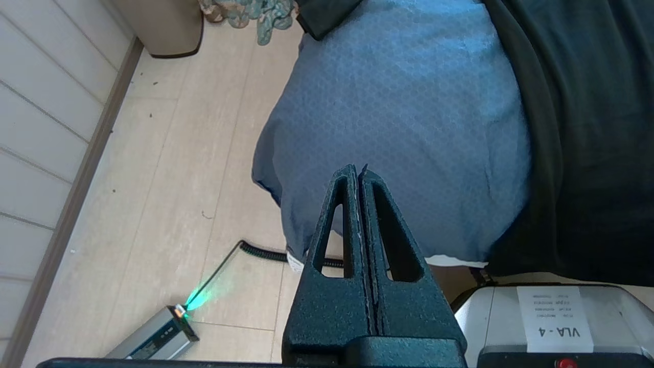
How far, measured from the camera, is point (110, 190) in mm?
1034

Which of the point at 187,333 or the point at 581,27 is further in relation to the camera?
the point at 187,333

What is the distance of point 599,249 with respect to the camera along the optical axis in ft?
1.083

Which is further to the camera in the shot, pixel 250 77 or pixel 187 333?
pixel 250 77

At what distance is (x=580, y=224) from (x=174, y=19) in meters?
1.187

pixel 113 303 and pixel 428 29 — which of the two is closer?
pixel 428 29

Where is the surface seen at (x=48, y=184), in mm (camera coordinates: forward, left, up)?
(935, 785, 12)

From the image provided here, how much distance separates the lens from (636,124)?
0.277 metres

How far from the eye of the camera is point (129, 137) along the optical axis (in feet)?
3.587

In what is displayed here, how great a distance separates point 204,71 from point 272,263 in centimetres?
72.4

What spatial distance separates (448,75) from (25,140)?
1.046 metres

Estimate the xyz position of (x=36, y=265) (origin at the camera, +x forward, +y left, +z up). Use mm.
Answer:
(921, 808, -211)

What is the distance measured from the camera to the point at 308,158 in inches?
13.33

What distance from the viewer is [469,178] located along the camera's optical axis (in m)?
0.317

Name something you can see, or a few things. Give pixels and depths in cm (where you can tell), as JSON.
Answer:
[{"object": "coiled cable", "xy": [264, 252]}, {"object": "garment", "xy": [587, 128], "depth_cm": 28.2}]

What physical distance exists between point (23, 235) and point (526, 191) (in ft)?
3.761

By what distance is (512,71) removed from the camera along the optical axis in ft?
0.975

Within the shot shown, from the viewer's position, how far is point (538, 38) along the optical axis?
0.967ft
